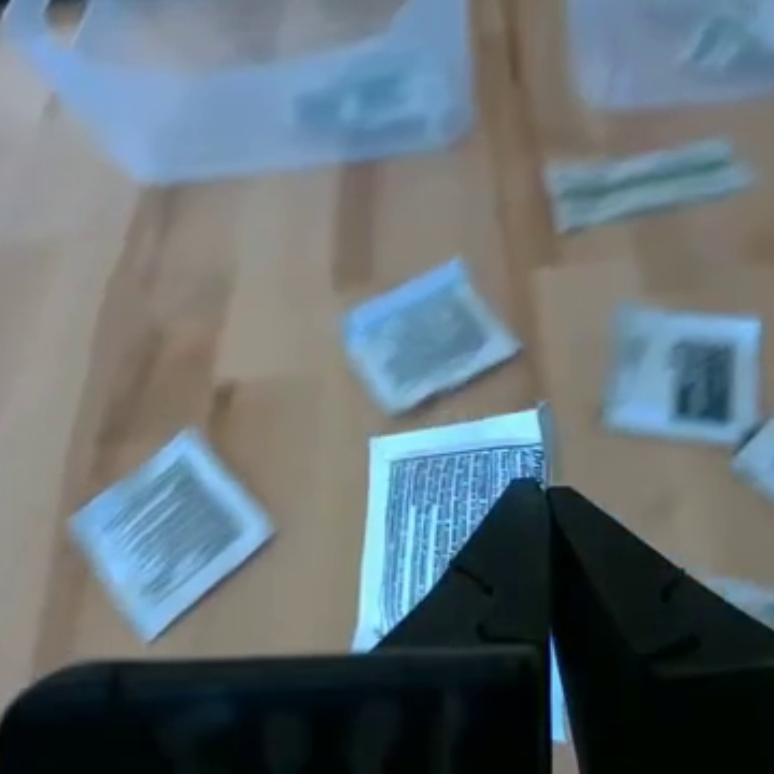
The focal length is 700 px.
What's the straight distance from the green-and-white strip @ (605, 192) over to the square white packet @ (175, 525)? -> 22.5 cm
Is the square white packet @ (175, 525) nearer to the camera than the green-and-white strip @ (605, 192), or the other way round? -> the square white packet
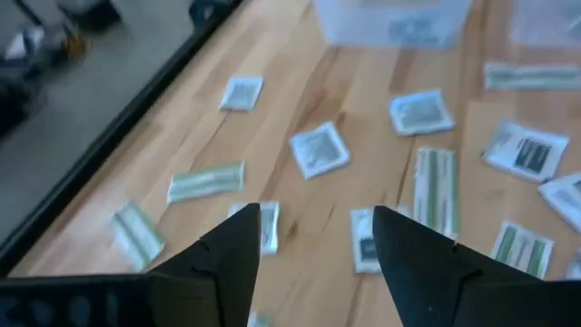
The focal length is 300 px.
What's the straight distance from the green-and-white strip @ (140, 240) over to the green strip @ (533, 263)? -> 34.6 cm
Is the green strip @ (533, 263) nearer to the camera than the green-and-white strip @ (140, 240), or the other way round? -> the green strip
